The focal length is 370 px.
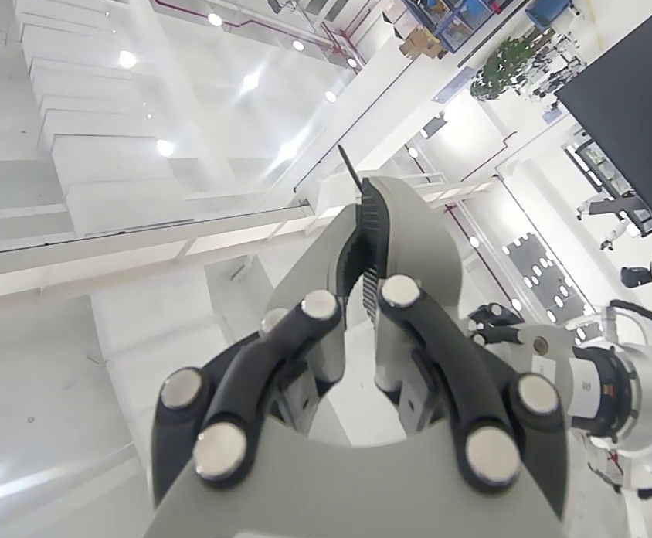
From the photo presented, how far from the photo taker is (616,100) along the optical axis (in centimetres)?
121.7

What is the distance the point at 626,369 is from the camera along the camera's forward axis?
0.263 meters

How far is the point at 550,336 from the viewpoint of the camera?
270 mm

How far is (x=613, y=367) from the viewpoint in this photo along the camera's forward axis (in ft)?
0.878

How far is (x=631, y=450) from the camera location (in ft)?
0.873

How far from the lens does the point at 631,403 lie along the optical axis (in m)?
0.257
